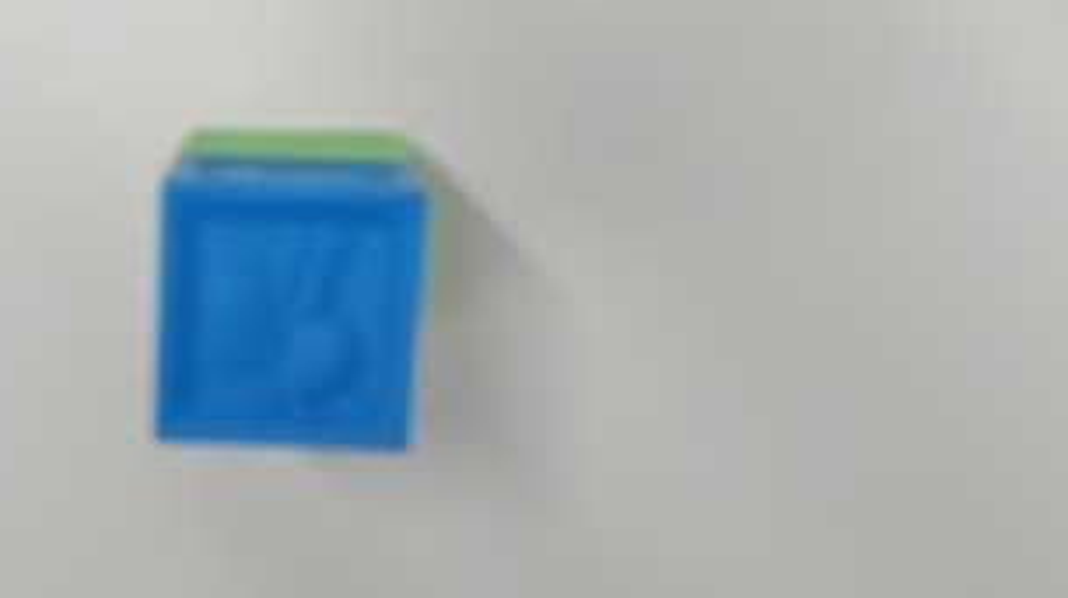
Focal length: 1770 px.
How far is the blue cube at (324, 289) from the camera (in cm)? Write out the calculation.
Real size ≈ 5.3 cm
Edges: (164, 286), (423, 292)
Size in pixels = √((423 - 164)² + (292 - 286)²) = 259 px
Depth = focal length × real size / size in pixels = 1770 × 5.3 / 259 = 36.2 cm
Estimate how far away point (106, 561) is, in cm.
48.2
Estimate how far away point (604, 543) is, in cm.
48.2
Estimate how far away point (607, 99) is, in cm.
45.0
